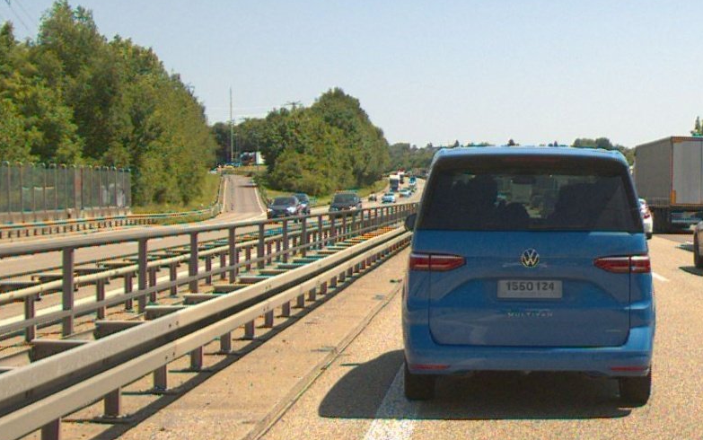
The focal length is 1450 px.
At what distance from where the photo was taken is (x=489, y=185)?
11.6 m

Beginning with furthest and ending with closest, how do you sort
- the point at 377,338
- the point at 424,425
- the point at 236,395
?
the point at 377,338 > the point at 236,395 > the point at 424,425

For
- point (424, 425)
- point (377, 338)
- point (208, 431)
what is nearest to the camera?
point (208, 431)

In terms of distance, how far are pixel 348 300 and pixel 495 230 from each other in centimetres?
994

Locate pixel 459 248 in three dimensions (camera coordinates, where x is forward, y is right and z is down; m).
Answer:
(10.30, 0.77, 0.19)

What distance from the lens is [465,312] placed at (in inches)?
405

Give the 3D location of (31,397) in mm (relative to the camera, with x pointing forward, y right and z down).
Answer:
(6815, -1438, 765)

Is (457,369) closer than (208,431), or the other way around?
(208,431)

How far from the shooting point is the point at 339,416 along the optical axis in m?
10.3

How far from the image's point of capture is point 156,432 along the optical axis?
30.2 ft

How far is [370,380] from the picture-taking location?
12.2 metres

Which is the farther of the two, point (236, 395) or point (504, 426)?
point (236, 395)

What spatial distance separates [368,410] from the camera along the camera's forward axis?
1059 centimetres

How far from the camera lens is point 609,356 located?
10116 millimetres

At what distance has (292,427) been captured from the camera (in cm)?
983

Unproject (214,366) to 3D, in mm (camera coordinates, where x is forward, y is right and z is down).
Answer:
(12349, -1133, 1162)

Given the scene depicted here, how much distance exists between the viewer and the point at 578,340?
1020 centimetres

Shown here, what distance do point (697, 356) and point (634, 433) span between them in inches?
186

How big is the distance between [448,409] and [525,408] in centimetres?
59

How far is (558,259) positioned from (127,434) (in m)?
3.19

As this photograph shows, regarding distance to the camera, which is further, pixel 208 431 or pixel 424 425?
pixel 424 425

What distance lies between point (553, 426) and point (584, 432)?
0.70 ft

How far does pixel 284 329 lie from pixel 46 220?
66.8 meters
